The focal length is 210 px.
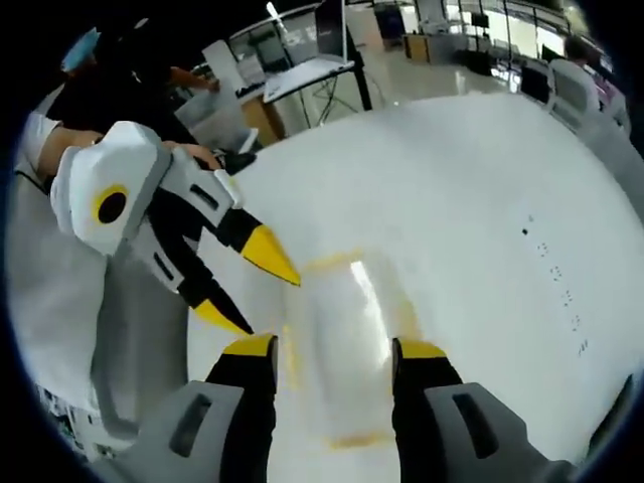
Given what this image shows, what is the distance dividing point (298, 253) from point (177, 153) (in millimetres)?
228

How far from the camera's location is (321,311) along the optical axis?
257 millimetres

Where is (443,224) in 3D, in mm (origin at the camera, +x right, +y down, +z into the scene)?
(156, -29, 267)

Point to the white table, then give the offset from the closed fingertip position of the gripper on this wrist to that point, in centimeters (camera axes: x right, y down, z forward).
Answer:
(483, 201), offset (22.4, -12.3, 13.6)

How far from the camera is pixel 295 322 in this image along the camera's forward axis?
0.258 meters

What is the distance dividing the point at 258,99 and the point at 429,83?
2.560 metres

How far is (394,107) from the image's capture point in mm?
494

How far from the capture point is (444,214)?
0.274 meters

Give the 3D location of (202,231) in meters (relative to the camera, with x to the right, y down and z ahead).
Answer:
(-0.291, -0.031, 0.425)

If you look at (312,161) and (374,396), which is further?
(312,161)

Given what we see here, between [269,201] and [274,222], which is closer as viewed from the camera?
[274,222]

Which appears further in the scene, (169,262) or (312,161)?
(312,161)

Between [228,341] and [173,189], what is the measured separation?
0.793 feet

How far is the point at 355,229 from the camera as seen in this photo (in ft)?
1.003

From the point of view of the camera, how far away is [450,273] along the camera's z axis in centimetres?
23.1

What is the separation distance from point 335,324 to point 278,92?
57.6cm

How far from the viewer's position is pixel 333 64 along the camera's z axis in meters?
0.436

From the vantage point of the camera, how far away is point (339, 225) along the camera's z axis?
0.318 meters
